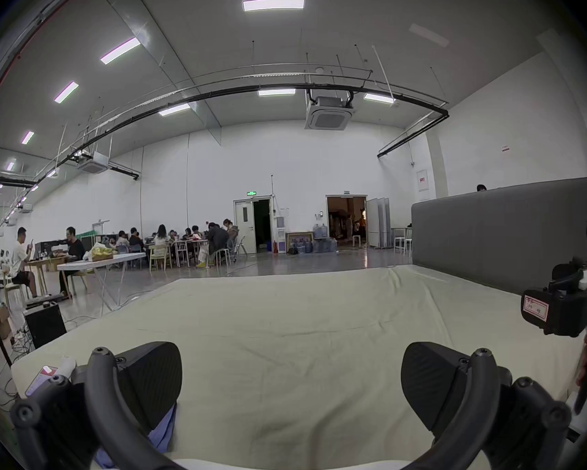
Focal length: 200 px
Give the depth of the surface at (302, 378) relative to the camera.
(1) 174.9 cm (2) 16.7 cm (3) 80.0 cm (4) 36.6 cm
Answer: 4
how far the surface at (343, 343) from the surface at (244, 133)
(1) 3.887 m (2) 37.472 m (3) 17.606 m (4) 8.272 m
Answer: 4
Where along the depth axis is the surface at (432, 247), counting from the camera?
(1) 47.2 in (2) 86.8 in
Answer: 1
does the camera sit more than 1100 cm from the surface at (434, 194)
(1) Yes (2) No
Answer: 2
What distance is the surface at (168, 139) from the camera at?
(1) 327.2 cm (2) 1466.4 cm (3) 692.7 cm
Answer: 3
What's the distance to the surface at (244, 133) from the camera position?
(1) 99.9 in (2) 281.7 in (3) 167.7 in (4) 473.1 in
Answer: 2
